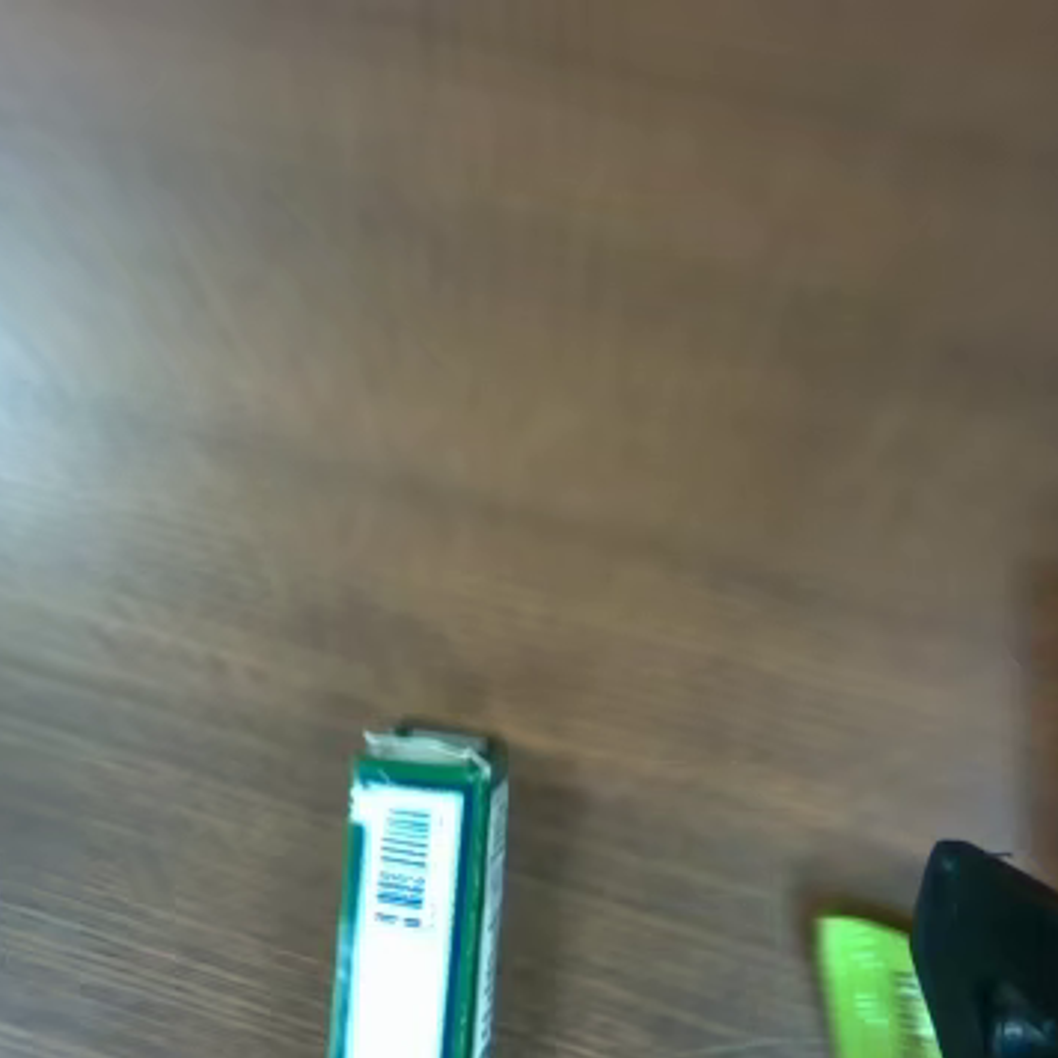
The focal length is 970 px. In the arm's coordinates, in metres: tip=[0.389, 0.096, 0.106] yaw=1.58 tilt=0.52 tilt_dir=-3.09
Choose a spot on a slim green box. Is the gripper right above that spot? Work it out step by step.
Slim green box: at (423, 875)
Where the gripper would land: (464, 765)
Gap right in the image: about -0.007 m
Gap up in the image: about -0.020 m
Image right, in the arm's axes = (cos(yaw), sin(yaw)) = (cos(1.58), sin(1.58)) = (-0.009, 1.000)
Image up, in the arm's axes = (-sin(yaw), cos(yaw)) = (-1.000, -0.009)
Move = gap right * image right + gap up * image up = -0.007 * (-0.009, 1.000) + (-0.020) * (-1.000, -0.009) = (0.020, -0.007) m
Goal = tip + move = (0.389, 0.096) + (0.020, -0.007) = (0.409, 0.089) m
Length of the move = sqrt(0.020^2 + (-0.007)^2) = 0.021 m
Lined up (within 0.02 m)? 0.021 >= 0.02, so no
